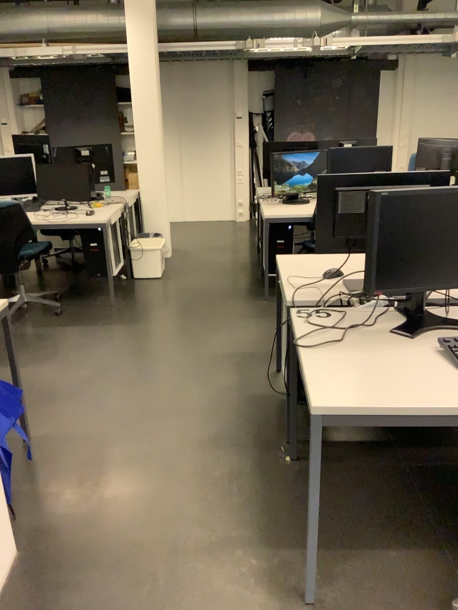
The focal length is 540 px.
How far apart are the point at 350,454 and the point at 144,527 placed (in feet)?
3.18

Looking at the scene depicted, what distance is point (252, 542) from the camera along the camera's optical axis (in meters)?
1.98

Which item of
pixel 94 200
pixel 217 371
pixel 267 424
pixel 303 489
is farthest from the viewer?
pixel 94 200

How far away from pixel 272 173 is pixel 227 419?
2681 mm

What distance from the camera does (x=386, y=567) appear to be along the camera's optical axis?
1863 mm

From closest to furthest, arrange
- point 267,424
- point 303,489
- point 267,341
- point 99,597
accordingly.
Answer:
point 99,597, point 303,489, point 267,424, point 267,341

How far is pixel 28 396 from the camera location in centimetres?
304

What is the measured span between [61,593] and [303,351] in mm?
1142

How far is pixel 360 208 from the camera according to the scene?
2.36 m

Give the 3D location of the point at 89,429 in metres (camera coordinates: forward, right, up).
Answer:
(2.72, -0.71, -0.63)

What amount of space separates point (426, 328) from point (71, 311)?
123 inches

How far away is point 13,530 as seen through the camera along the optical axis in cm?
205

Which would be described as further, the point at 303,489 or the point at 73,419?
the point at 73,419

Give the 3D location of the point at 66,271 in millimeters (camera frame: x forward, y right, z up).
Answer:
(4787, -1450, 302)

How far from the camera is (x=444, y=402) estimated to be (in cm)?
150

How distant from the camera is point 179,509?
7.08 feet

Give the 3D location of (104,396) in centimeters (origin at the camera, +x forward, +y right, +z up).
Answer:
(304, -71, -52)

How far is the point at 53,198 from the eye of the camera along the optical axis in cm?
480

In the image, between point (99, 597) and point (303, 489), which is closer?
point (99, 597)

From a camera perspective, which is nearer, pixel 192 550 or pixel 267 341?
pixel 192 550

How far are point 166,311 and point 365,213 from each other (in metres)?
2.32

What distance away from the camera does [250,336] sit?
12.5 ft

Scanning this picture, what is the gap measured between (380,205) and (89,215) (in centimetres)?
311
